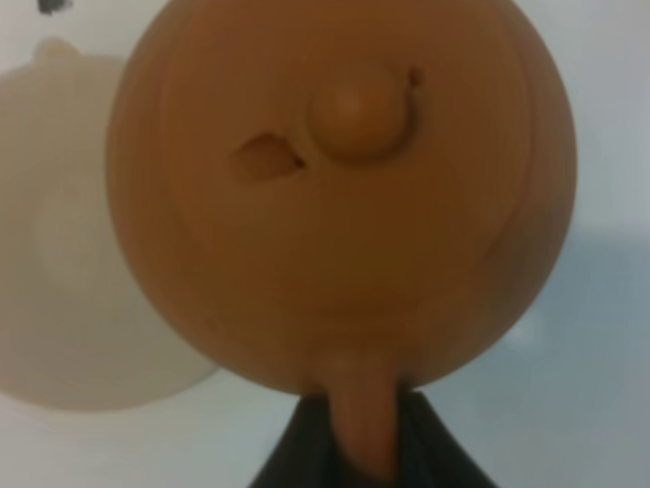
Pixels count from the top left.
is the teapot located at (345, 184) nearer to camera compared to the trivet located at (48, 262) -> yes
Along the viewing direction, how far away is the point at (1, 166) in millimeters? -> approx. 212 millimetres
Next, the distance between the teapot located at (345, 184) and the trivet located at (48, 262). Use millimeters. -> approx. 132 millimetres
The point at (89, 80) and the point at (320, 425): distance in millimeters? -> approx. 154 millimetres
